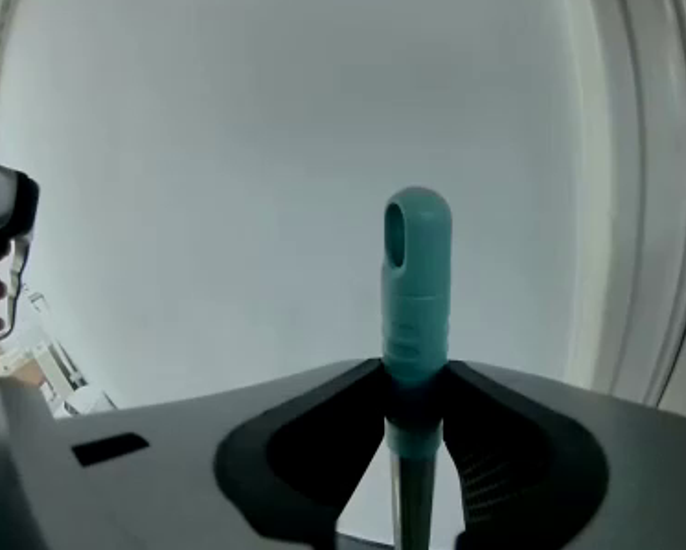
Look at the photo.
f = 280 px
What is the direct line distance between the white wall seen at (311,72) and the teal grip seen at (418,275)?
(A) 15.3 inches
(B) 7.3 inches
(B)
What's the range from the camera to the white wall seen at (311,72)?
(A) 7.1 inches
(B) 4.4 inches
(A)
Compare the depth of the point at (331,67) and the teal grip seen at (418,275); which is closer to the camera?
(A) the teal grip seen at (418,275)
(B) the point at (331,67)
(A)
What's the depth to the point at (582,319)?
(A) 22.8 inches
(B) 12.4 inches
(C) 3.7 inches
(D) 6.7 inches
(D)
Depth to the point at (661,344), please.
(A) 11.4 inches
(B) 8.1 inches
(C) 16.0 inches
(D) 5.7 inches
(D)
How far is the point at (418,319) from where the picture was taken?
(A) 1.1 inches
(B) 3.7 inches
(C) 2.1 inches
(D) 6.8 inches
(B)
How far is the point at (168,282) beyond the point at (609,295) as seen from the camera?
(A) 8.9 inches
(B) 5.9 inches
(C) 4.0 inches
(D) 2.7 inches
(A)
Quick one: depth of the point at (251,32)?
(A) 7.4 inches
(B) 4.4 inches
(A)
